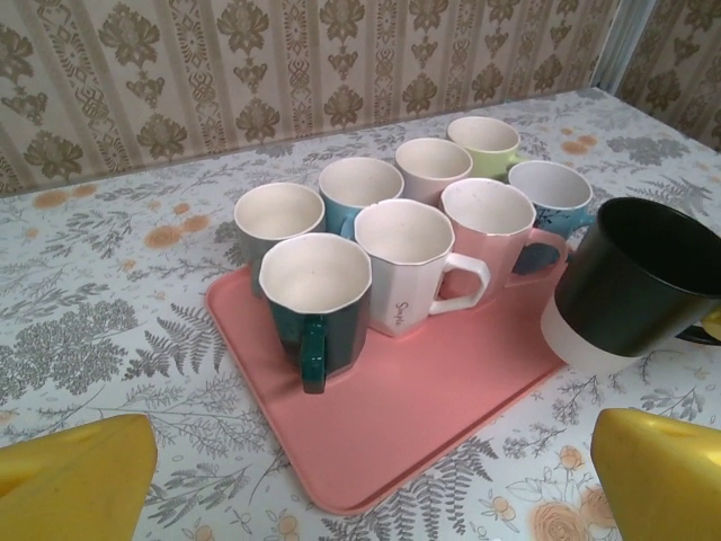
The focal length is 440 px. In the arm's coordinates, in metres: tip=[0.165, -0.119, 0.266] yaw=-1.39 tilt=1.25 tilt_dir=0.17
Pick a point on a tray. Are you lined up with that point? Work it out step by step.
Tray: at (393, 417)
Going straight down, the gripper lands: below the picture
Offset right in the picture ≈ 0.031 m
Offset up in the picture ≈ 0.133 m
Picture right, in the arm's axes = (cos(yaw), sin(yaw)) = (cos(-1.39), sin(-1.39)) = (0.180, -0.984)
Picture up, in the arm's axes = (-sin(yaw), cos(yaw)) = (0.984, 0.180)
Move = offset right · picture right + offset up · picture up = 0.031 · (0.180, -0.984) + 0.133 · (0.984, 0.180) = (0.136, -0.007) m
Target = tip + move = (0.165, -0.119) + (0.136, -0.007) = (0.301, -0.126) m
Length of the move = √(0.136² + (-0.007)²) = 0.136 m
Lined up (within 0.02 m)? 0.136 ≥ 0.02, so no
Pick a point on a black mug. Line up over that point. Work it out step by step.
Black mug: at (637, 282)
Going straight down, the gripper lands: below the picture
Offset right in the picture ≈ 0.162 m
Offset up in the picture ≈ 0.137 m
Picture right, in the arm's axes = (cos(yaw), sin(yaw)) = (cos(-1.39), sin(-1.39)) = (0.180, -0.984)
Picture up, in the arm's axes = (-sin(yaw), cos(yaw)) = (0.984, 0.180)
Move = offset right · picture right + offset up · picture up = 0.162 · (0.180, -0.984) + 0.137 · (0.984, 0.180) = (0.164, -0.135) m
Target = tip + move = (0.165, -0.119) + (0.164, -0.135) = (0.329, -0.254) m
Length of the move = √(0.164² + (-0.135)²) = 0.212 m
Lined up before the move (within 0.02 m)? 0.212 ≥ 0.02, so no
